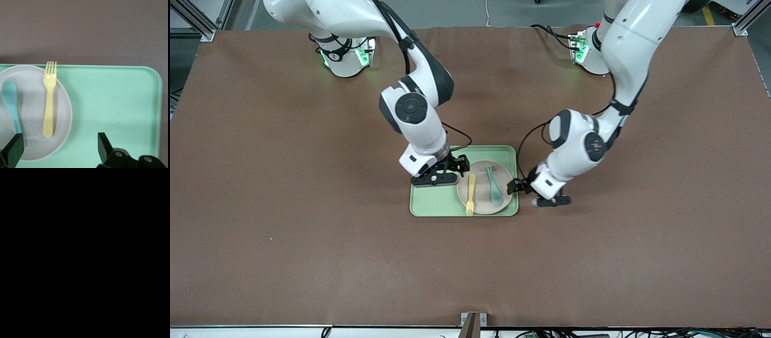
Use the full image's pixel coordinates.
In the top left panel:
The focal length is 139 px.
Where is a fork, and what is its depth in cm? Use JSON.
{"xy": [49, 103], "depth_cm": 29.4}
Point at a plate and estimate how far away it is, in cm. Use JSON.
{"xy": [31, 107], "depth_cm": 30.6}
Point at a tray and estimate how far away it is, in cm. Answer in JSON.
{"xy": [115, 107], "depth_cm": 28.4}
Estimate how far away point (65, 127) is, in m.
0.287
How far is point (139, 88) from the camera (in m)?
0.277
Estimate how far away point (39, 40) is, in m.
0.305
